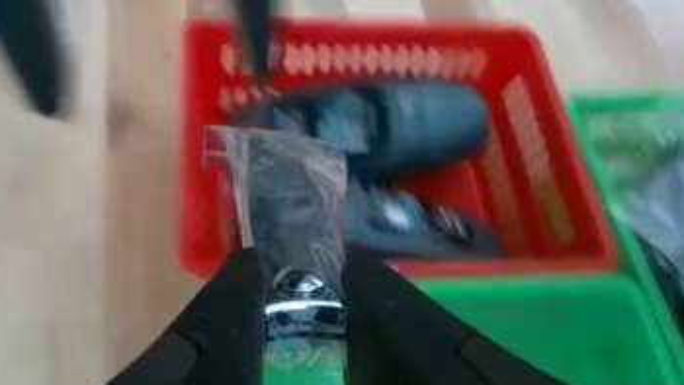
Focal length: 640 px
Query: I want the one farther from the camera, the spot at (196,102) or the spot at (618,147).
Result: The spot at (618,147)
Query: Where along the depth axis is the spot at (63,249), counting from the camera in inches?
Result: 9.9 inches
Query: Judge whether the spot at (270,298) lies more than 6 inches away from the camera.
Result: No
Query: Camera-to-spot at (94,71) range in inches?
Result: 11.8 inches
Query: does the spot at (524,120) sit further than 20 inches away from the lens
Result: No
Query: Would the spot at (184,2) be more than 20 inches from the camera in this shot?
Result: No
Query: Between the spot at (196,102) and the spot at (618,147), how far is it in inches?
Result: 6.8 inches
